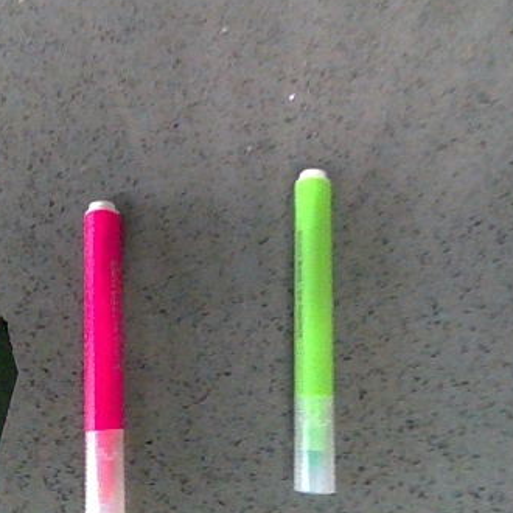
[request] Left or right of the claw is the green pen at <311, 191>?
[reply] Right, judging by the image.
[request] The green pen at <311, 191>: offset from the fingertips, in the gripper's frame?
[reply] It's 1.4 inches to the right, 2.4 inches down and 6.3 inches forward.
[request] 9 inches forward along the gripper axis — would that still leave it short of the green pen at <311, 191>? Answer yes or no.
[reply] No
